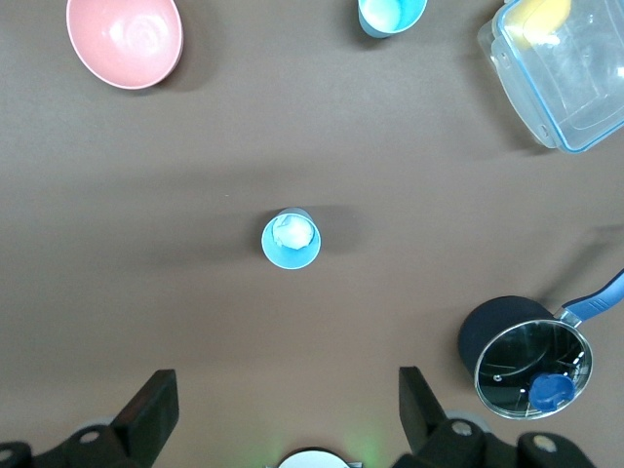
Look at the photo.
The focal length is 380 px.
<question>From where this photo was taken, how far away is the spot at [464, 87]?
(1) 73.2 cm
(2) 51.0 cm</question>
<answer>(2) 51.0 cm</answer>
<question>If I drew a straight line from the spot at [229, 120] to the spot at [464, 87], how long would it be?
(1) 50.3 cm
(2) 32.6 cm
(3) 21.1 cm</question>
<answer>(2) 32.6 cm</answer>
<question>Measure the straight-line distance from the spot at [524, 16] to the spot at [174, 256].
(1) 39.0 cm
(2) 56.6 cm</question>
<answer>(2) 56.6 cm</answer>
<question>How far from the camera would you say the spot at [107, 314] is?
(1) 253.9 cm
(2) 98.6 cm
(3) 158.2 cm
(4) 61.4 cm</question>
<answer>(4) 61.4 cm</answer>
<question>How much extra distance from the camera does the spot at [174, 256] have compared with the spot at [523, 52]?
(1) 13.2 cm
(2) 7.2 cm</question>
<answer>(1) 13.2 cm</answer>
